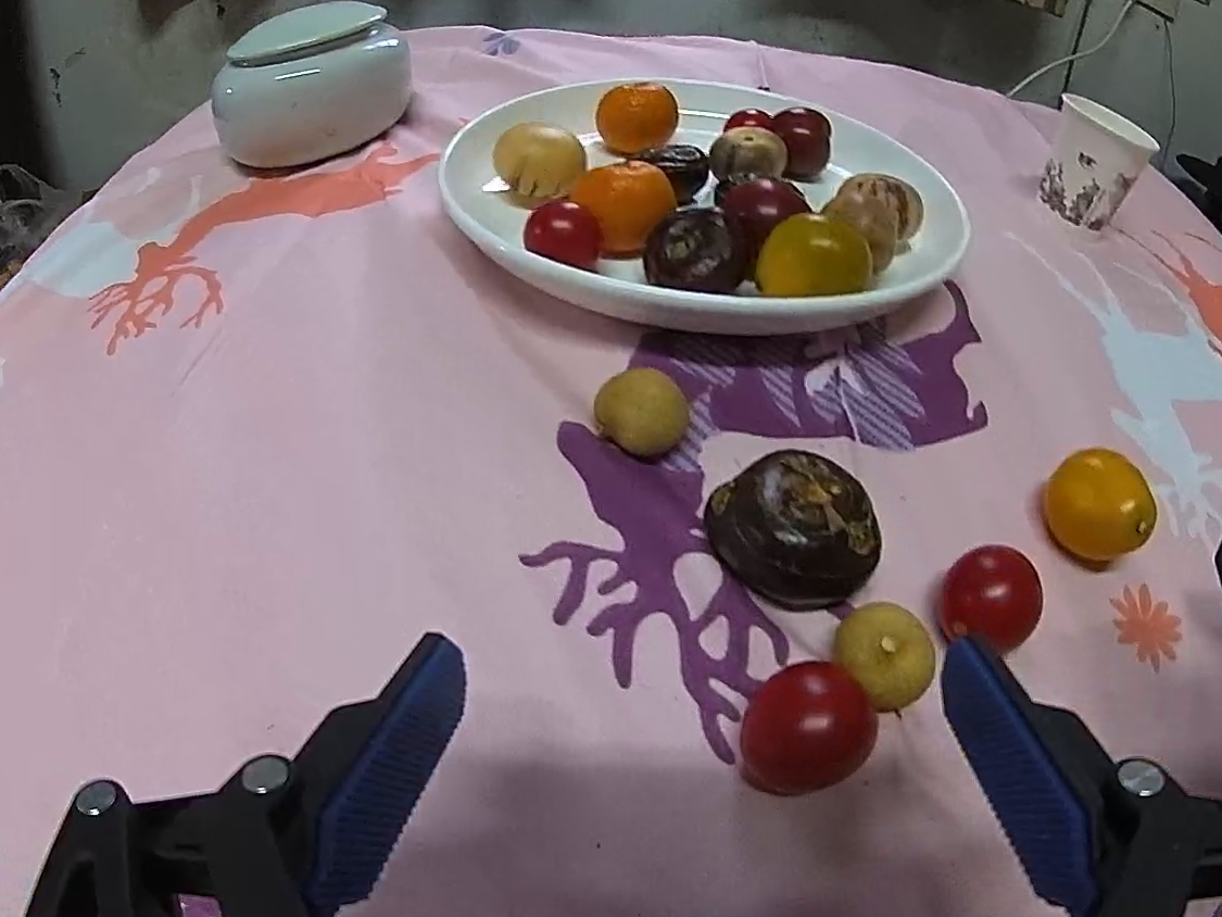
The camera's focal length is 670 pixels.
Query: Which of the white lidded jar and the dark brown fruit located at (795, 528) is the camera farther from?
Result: white lidded jar
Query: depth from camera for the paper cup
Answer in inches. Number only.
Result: 13.2
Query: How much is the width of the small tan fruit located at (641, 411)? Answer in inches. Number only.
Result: 1.2
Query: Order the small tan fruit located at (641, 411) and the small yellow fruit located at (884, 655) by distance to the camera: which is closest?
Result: small yellow fruit
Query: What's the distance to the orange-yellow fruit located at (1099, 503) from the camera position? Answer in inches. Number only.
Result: 7.4
